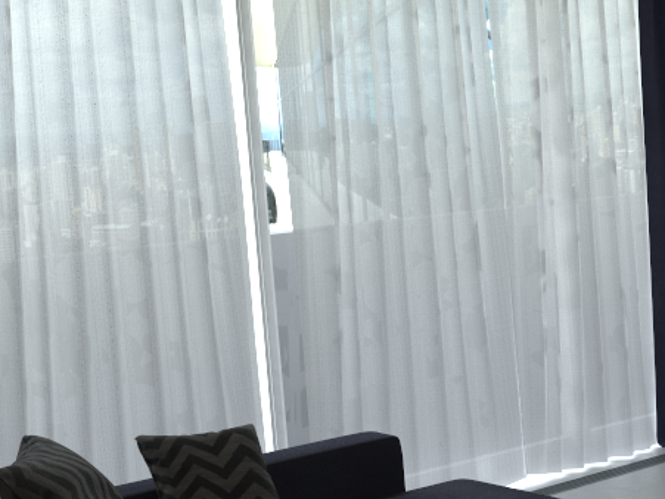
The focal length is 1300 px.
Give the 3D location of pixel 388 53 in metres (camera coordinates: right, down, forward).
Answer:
(0.23, -0.81, 5.36)

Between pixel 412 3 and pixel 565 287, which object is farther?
pixel 565 287

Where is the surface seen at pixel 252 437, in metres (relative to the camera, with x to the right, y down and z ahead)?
(-0.26, 0.61, 4.26)

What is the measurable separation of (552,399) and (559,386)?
0.07 metres

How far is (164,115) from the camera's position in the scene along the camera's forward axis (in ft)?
15.9

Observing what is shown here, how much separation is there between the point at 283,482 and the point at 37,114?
5.06 feet

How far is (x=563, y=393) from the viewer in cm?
597

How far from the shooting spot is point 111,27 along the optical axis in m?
4.73

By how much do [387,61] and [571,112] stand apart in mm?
1035

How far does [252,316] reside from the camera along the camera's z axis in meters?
5.07

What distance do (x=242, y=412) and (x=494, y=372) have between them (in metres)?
1.26

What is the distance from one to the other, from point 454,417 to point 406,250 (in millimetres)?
759

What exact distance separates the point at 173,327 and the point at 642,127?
261 cm

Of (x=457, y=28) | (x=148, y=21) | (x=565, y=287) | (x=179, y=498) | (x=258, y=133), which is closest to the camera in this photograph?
(x=179, y=498)

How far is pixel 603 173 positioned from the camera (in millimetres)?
6072

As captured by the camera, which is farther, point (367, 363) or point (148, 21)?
point (367, 363)

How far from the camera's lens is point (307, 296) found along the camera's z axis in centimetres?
516

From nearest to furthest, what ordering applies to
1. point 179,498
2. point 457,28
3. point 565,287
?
point 179,498 → point 457,28 → point 565,287

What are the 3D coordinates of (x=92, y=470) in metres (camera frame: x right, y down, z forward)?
(-0.68, 0.63, 3.76)

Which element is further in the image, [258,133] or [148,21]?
[258,133]

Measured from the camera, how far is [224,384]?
16.4 ft

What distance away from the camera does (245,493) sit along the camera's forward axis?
4093mm

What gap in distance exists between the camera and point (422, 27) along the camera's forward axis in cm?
552
